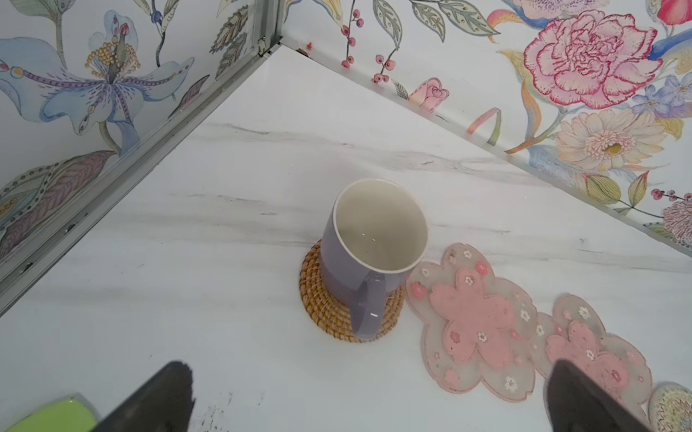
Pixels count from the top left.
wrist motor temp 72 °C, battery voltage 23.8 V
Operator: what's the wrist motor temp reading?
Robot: 72 °C
Operator: Please estimate how far the spot @ [320, 309] lies from point [606, 98]. Roughly is fine.
Robot: 47 centimeters
Operator: The spot @ [320, 309] — depth? Roughly is fine.
Robot: 35 centimeters
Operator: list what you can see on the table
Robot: A purple-grey mug on a round woven coaster, two pink flower-shaped mats, part of a round patterned item and part of a green object.
Operator: What's the z-distance of point [433, 214] from the camera? Roughly is fine.
Robot: 45 centimeters
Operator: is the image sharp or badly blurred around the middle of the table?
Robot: fairly sharp
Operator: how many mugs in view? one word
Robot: One
